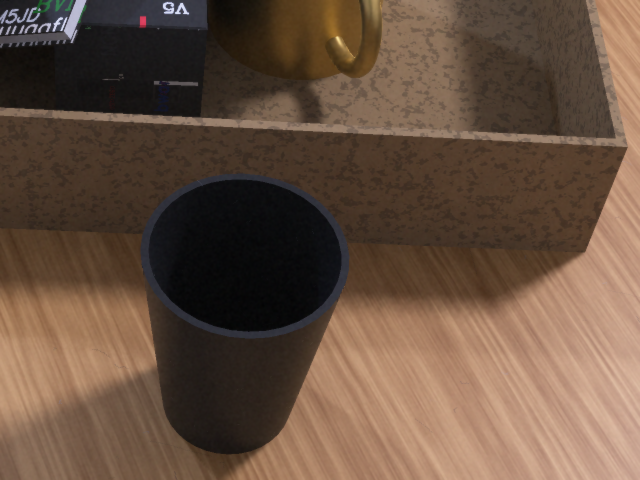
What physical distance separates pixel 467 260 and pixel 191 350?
0.628 ft

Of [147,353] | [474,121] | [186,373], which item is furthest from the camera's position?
[474,121]

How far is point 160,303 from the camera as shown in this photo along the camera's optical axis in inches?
21.91

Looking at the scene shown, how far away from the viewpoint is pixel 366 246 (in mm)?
712

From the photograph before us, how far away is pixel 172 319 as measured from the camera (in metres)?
0.557

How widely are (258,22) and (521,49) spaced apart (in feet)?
0.488

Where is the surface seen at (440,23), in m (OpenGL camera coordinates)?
(0.064, 0.115, -0.810)

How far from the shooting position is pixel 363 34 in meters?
0.710

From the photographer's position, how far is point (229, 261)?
626mm

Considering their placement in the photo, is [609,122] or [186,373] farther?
[609,122]

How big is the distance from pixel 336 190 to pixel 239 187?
0.093 meters

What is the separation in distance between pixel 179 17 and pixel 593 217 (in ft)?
0.691

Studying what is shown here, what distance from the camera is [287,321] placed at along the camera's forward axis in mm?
637

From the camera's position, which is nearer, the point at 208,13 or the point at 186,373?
the point at 186,373

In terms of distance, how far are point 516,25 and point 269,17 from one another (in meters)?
0.150

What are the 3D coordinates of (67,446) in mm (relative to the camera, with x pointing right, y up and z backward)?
(-104, -85, -627)

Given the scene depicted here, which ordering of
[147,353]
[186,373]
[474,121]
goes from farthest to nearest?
[474,121]
[147,353]
[186,373]

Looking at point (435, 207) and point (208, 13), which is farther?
point (208, 13)

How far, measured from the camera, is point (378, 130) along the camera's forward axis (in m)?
0.656

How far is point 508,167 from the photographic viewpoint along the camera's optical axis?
26.58 inches

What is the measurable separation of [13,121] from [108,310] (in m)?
0.094

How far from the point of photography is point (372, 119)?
0.760 meters

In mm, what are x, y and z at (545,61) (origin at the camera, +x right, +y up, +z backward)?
(118, 93, -795)
